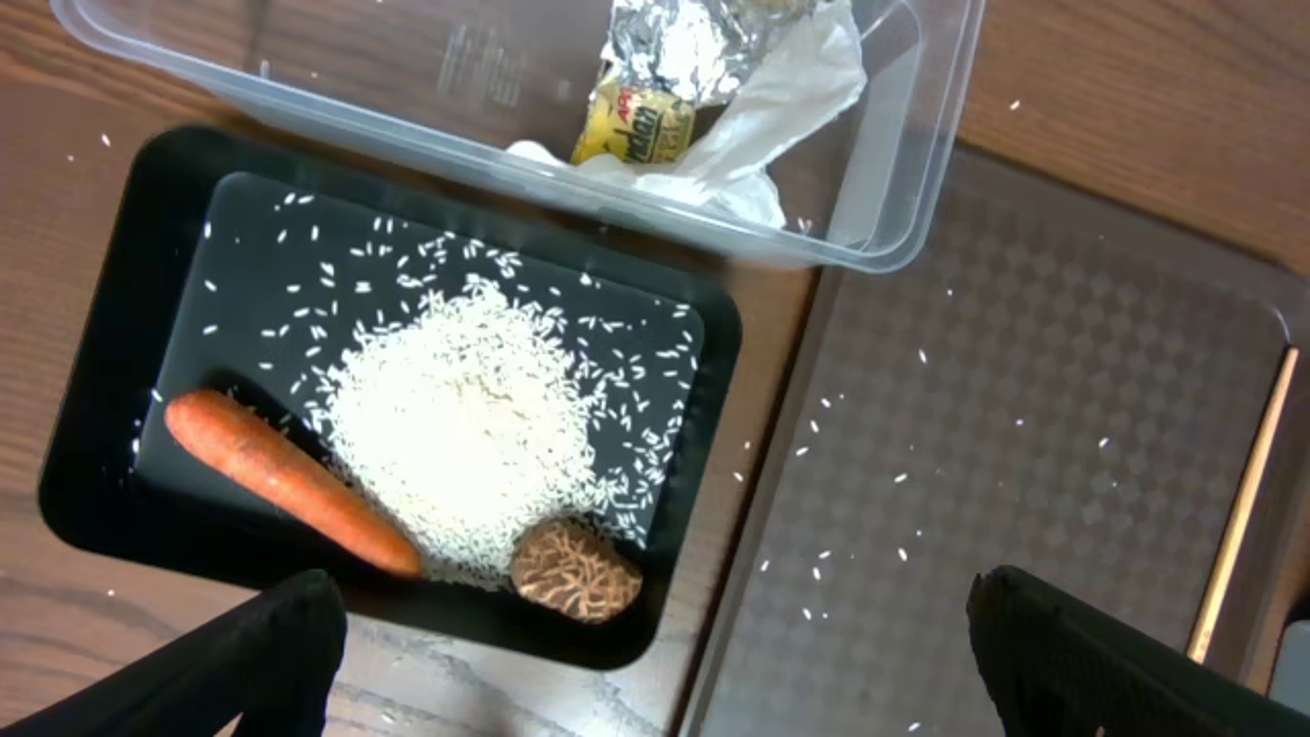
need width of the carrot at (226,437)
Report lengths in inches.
Roughly 1.0 in
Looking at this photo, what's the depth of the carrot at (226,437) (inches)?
Roughly 11.7 in
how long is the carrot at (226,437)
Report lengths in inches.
Roughly 5.2 in
